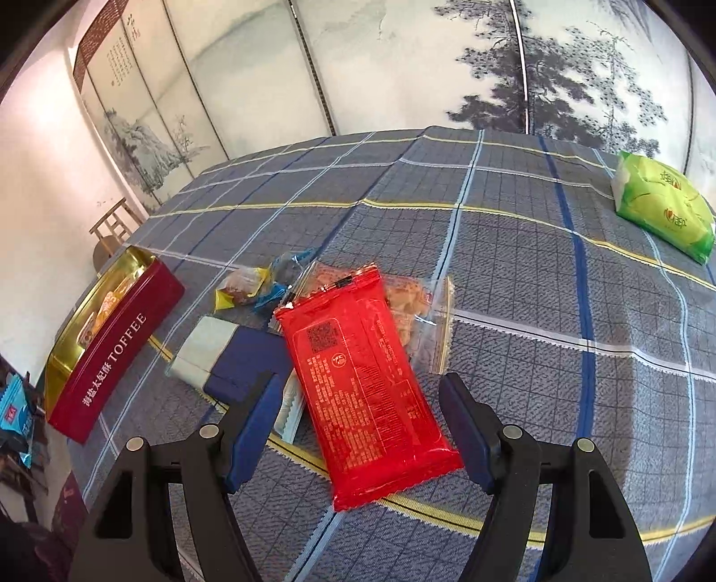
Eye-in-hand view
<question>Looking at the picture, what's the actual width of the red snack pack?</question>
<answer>4.9 cm</answer>
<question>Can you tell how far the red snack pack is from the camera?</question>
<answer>10.6 cm</answer>
